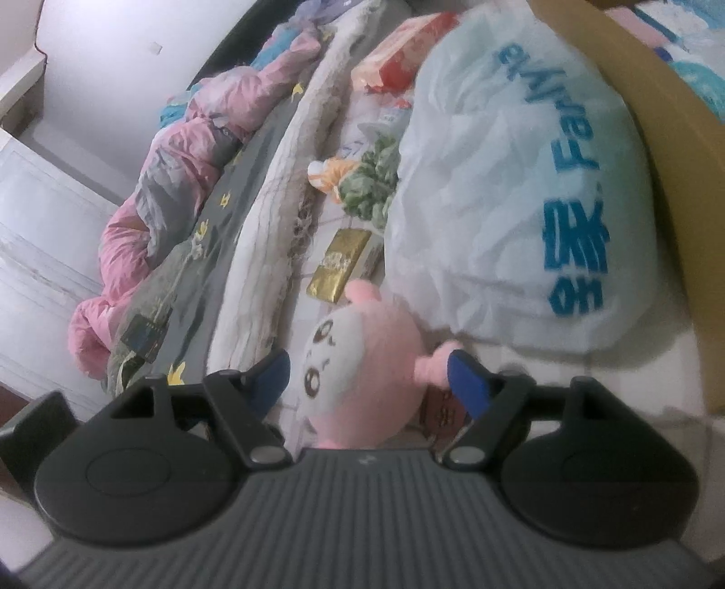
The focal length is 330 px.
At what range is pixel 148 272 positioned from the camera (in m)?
0.880

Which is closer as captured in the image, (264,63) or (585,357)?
(585,357)

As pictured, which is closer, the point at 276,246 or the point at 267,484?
the point at 267,484

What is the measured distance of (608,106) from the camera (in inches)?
4.63

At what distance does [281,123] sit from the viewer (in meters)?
0.621

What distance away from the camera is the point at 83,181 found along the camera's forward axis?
2509mm

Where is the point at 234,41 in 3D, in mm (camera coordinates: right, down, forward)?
(-827, -1481, 1589)

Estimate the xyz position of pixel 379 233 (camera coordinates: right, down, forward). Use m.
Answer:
(0.009, -0.046, 0.317)

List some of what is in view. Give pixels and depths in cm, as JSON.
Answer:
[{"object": "pink quilt", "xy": [150, 218], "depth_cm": 91.1}, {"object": "plush", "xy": [363, 363], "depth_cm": 16.2}]

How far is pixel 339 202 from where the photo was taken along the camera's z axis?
408mm

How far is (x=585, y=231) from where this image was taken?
119mm

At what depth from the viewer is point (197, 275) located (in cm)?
57.0

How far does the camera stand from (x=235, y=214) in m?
0.507

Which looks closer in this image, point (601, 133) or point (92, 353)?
point (601, 133)

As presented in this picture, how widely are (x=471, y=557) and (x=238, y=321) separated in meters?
0.349

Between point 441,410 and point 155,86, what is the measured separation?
9.971 feet

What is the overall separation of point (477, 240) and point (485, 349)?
0.310 feet

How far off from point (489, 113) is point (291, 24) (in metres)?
1.553
